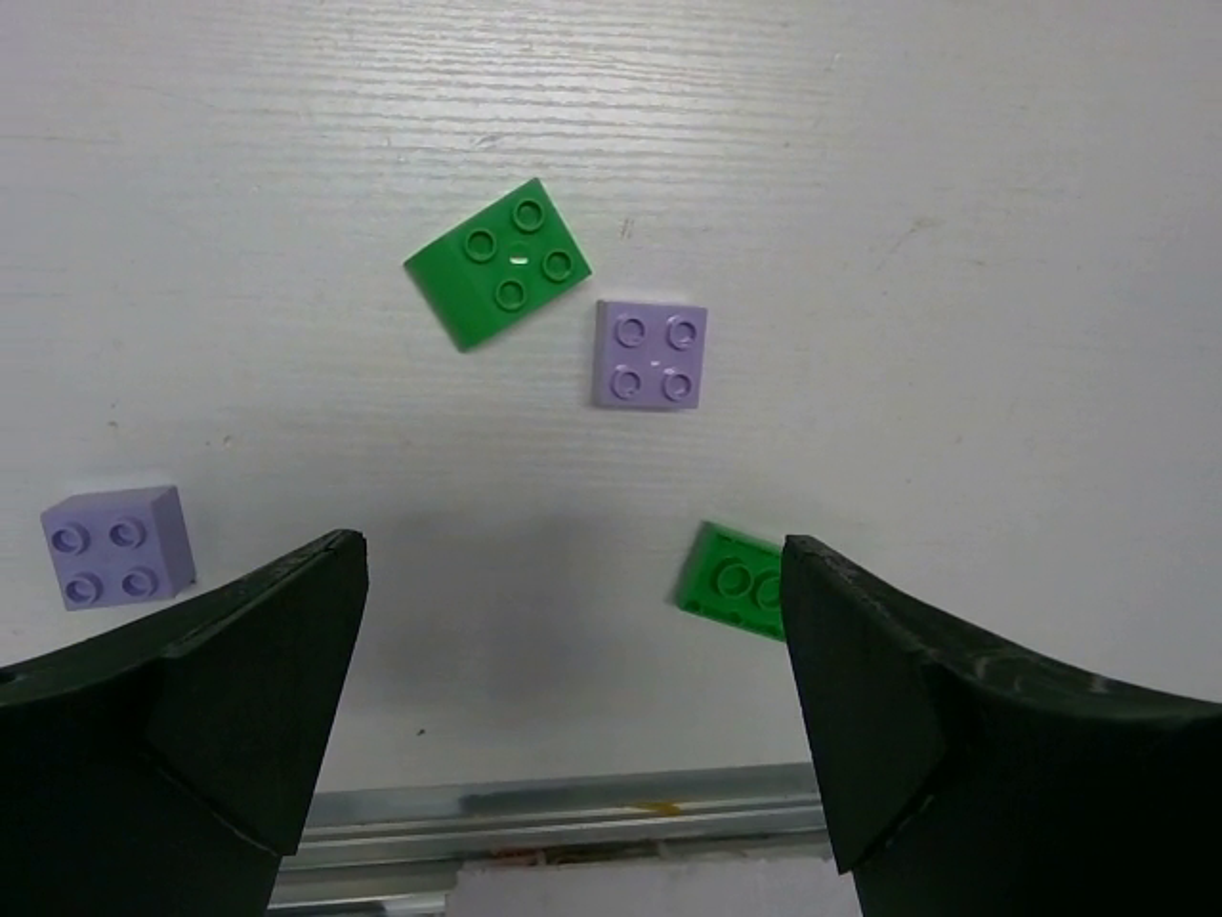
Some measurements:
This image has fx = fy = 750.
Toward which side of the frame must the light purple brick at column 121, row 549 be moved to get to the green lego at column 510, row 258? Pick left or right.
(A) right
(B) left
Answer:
A
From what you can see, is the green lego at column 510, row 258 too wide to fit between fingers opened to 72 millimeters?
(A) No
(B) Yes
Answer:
A
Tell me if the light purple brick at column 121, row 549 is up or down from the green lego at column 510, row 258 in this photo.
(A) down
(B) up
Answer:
A
